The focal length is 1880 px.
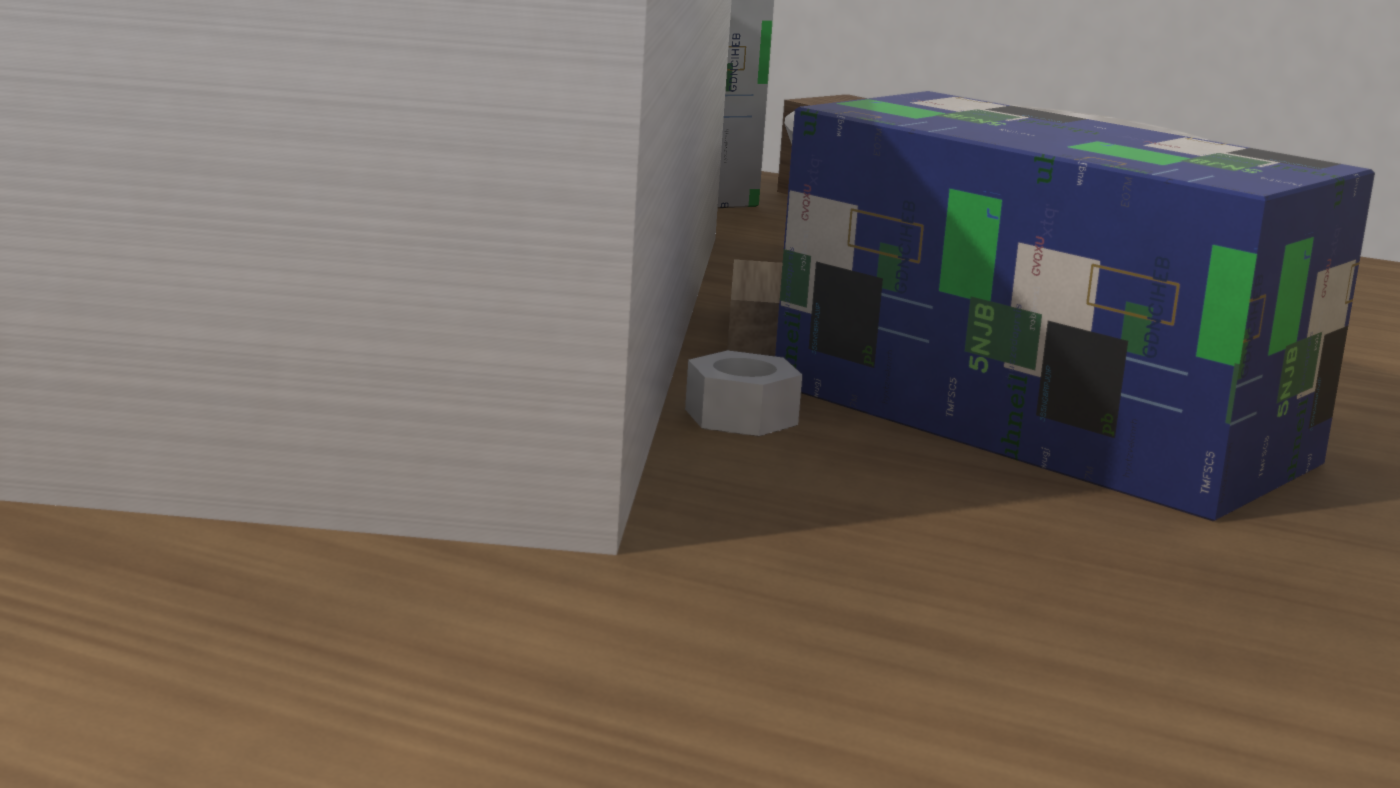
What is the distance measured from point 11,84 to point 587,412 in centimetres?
13.0

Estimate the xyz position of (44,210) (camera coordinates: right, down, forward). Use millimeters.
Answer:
(-131, -37, 377)

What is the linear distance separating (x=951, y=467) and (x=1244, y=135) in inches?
104.58

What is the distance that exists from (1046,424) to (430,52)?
0.590 feet

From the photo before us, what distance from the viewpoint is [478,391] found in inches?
15.01

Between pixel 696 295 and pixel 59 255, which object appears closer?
pixel 59 255

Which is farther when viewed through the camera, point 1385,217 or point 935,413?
point 1385,217

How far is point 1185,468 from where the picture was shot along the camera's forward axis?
432mm

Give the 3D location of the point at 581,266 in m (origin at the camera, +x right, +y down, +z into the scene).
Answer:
(-0.023, -0.025, 0.372)

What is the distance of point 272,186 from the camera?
1.220ft

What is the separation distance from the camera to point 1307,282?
0.436 meters

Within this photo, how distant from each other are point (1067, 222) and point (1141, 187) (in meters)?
0.021

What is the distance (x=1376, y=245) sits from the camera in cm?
282.1

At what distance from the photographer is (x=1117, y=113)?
10.241ft

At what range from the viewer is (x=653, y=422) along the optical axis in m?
0.459

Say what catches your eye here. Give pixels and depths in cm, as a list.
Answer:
- box [1073,291]: 44.3 cm
- nut [743,393]: 46.5 cm

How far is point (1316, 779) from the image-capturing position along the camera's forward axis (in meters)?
0.316

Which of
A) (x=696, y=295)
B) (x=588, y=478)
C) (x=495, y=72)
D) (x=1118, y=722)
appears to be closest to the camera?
(x=1118, y=722)
